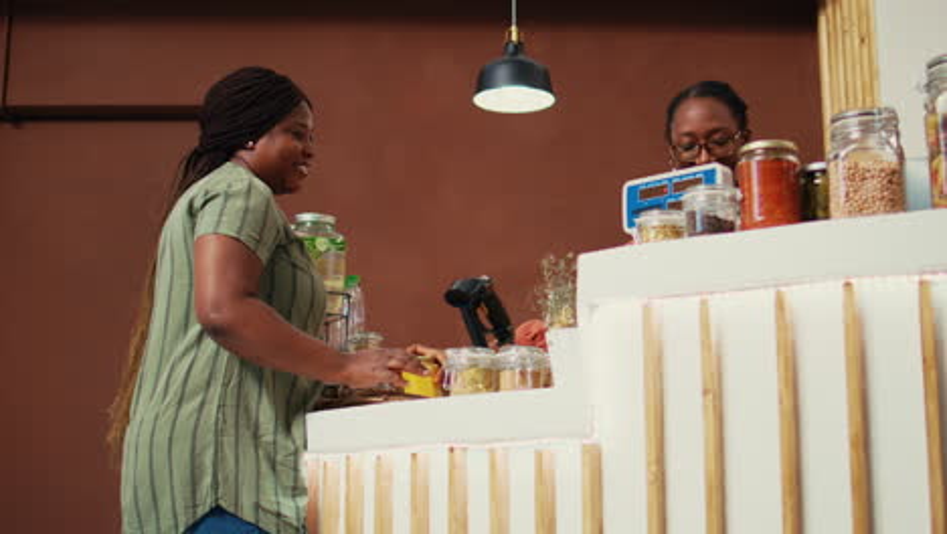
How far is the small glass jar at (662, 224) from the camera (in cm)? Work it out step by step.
Edge pixels: (634, 228), (684, 222)
True span ≈ 8.0 cm
Span in the image = √((684 − 634)² + (228 − 222)²) = 50 px
Focal length ≈ 1920 px
Depth = focal length × true span / span in the image = 1920 × 8.0 / 50 = 307.2 cm
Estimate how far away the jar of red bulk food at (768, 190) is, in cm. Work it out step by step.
Edge pixels: (767, 139), (767, 227)
True span ≈ 13.5 cm
Span in the image = 227 − 139 = 88 px
Depth = focal length × true span / span in the image = 1920 × 13.5 / 88 = 294.5 cm
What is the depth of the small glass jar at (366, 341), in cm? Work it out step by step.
Edge pixels: (348, 343), (384, 339)
True span ≈ 7.2 cm
Span in the image = √((384 − 348)² + (343 − 339)²) = 36 px
Depth = focal length × true span / span in the image = 1920 × 7.2 / 36 = 384.0 cm
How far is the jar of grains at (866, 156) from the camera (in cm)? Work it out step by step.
Edge pixels: (866, 109), (866, 216)
True span ≈ 16.1 cm
Span in the image = 216 − 109 = 107 px
Depth = focal length × true span / span in the image = 1920 × 16.1 / 107 = 288.9 cm
